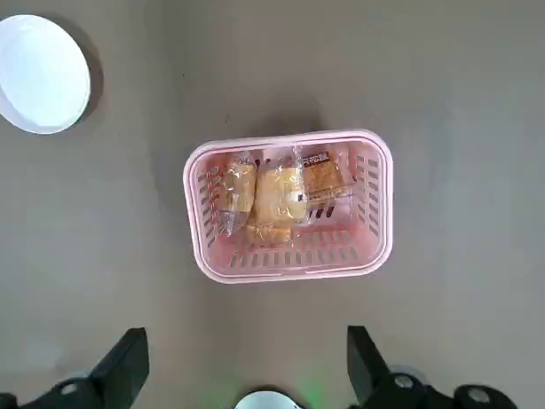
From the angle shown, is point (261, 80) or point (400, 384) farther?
point (261, 80)

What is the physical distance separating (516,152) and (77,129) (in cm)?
75.3

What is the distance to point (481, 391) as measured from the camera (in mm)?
90

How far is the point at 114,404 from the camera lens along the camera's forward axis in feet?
0.355

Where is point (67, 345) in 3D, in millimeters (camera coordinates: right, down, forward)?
(-431, 296, 708)

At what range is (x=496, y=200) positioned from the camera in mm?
596

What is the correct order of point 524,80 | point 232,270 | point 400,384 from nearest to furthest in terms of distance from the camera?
1. point 400,384
2. point 232,270
3. point 524,80

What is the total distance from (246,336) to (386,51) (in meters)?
0.576

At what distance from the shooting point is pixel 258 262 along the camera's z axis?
1.793 ft

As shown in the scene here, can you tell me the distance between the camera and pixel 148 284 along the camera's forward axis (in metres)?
0.666

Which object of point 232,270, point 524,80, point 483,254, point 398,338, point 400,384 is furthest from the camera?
point 398,338

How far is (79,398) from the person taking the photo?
9.1cm

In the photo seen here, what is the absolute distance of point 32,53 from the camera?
0.570 metres

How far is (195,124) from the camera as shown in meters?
0.589

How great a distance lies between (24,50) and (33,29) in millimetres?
38

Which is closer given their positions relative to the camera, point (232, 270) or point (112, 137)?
point (232, 270)

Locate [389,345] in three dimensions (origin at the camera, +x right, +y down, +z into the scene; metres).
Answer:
(0.230, 0.279, 0.674)

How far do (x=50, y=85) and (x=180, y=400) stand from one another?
26.37 inches

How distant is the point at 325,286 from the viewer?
0.651 m

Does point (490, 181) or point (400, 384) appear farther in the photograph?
point (490, 181)

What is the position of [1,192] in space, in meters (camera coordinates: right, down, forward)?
(-0.507, -0.022, 0.632)

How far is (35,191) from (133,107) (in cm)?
24.9

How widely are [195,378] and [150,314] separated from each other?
0.171m
